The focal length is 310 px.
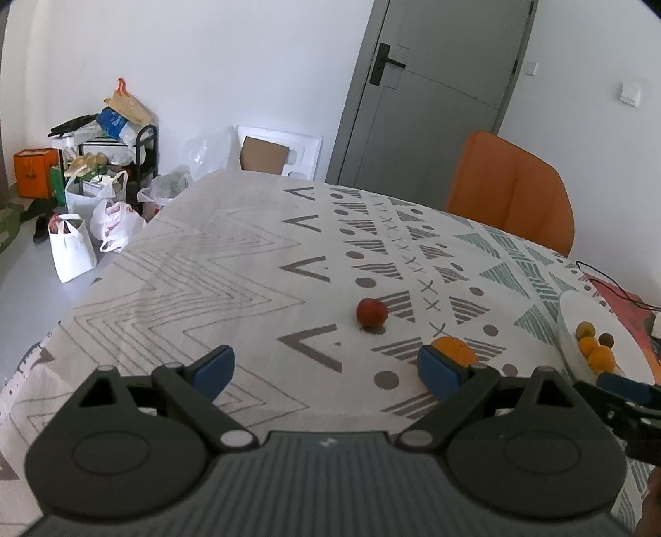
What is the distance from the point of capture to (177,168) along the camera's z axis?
4.600 ft

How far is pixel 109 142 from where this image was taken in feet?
3.889

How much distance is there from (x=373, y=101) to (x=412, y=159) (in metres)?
0.383

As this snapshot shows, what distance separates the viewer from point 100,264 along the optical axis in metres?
1.089

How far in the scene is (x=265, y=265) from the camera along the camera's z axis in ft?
0.848

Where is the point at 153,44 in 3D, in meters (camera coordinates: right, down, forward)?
(-0.915, -1.213, 1.062)

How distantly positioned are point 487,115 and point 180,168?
5.518 feet

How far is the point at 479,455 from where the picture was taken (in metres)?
0.050

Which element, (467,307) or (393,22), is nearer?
(467,307)

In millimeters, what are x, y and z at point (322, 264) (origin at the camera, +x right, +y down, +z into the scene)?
(-5, -11, 276)

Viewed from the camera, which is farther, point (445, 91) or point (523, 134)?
point (445, 91)

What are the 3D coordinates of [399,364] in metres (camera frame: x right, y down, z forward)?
(0.051, 0.062, 0.208)

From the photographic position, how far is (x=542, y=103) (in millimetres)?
1044

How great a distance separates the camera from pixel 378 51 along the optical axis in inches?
46.77

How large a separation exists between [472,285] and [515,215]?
590 mm

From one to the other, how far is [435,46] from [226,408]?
1696 millimetres

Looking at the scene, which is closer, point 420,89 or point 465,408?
point 465,408

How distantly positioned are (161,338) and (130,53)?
180.3 cm

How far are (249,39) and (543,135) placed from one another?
1479 mm

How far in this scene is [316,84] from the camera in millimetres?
1302

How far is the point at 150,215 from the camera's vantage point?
4.374 ft

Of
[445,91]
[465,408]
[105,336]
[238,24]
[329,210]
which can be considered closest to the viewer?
[465,408]

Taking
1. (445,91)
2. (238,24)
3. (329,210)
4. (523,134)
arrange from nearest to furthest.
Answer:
(329,210) < (238,24) < (523,134) < (445,91)
